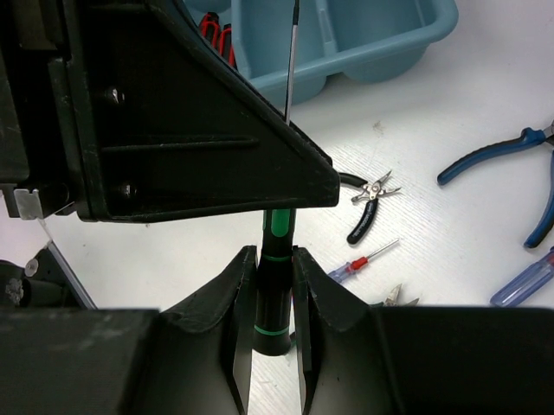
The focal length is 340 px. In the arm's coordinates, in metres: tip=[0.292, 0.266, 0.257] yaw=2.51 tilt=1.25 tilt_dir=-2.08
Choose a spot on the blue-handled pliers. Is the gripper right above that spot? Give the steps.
Blue-handled pliers: at (531, 137)
Going straight down, the gripper lands at: (274, 253)
Gap right in the picture ≈ 0.195 m
Gap up in the picture ≈ 0.156 m
Picture right, in the arm's axes = (cos(yaw), sin(yaw)) = (cos(2.51), sin(2.51)) = (-0.807, 0.590)
Picture up, in the arm's axes = (-sin(yaw), cos(yaw)) = (-0.590, -0.807)
Move = gap right × picture right + gap up × picture up = 0.195 × (-0.807, 0.590) + 0.156 × (-0.590, -0.807) = (-0.249, -0.011) m
Target = tip + move = (0.292, 0.266) + (-0.249, -0.011) = (0.043, 0.255) m
Distance to move = √((-0.249)² + (-0.011)²) = 0.249 m
Lined up (within 0.02 m)? 0.249 ≥ 0.02, so no
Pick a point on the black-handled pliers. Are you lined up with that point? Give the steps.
Black-handled pliers: at (372, 192)
Going straight down, the gripper lands at: (274, 253)
Gap right in the picture ≈ 0.032 m
Gap up in the picture ≈ 0.125 m
Picture right, in the arm's axes = (cos(yaw), sin(yaw)) = (cos(2.51), sin(2.51)) = (-0.807, 0.590)
Picture up, in the arm's axes = (-sin(yaw), cos(yaw)) = (-0.590, -0.807)
Move = gap right × picture right + gap up × picture up = 0.032 × (-0.807, 0.590) + 0.125 × (-0.590, -0.807) = (-0.100, -0.082) m
Target = tip + move = (0.292, 0.266) + (-0.100, -0.082) = (0.192, 0.184) m
Distance to move = √((-0.100)² + (-0.082)²) = 0.129 m
Lined up (within 0.02 m)? 0.129 ≥ 0.02, so no
